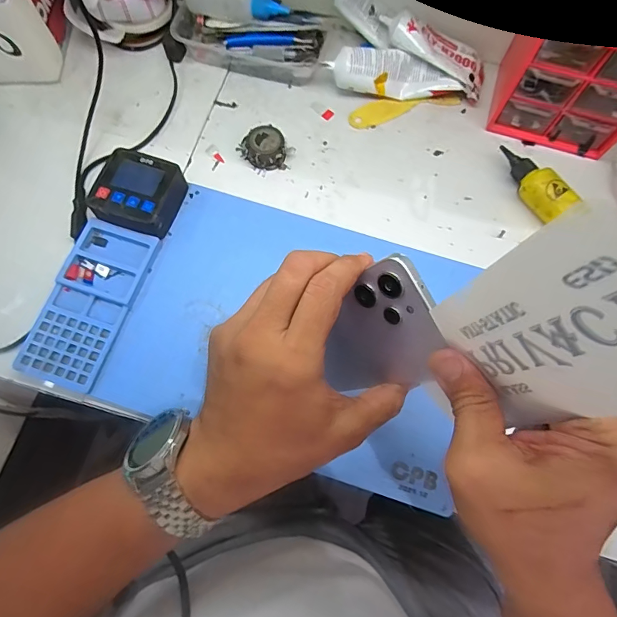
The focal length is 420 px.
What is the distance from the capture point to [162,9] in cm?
47.8

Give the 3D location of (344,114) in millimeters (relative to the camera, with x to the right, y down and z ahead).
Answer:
(40, -213, 463)

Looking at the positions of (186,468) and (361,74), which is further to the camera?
(361,74)

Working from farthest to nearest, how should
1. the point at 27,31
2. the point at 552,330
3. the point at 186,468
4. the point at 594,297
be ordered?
1. the point at 27,31
2. the point at 186,468
3. the point at 552,330
4. the point at 594,297

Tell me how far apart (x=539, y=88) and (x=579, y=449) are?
0.388 metres

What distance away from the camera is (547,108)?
0.420 meters

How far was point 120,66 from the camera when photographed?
471 mm

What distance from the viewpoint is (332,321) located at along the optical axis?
0.721ft

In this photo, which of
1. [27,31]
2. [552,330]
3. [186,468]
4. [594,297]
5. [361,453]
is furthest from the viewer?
[27,31]

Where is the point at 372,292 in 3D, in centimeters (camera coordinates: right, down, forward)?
(3.7, -0.9, 24.4)

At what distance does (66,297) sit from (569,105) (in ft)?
1.666

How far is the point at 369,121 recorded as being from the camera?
1.503 feet

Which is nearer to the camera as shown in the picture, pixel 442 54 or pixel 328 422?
pixel 328 422

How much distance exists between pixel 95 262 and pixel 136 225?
55mm

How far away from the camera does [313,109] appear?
1.525 ft

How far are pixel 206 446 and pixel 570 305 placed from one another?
194 millimetres

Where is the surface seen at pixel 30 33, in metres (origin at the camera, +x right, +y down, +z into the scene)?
(-0.277, -0.274, 0.419)

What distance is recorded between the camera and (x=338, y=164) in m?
0.441

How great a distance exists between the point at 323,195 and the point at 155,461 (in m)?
0.298

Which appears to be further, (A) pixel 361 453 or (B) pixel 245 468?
(A) pixel 361 453

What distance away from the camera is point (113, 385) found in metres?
0.368

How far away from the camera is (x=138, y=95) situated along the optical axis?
1.510 feet

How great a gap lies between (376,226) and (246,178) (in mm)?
142
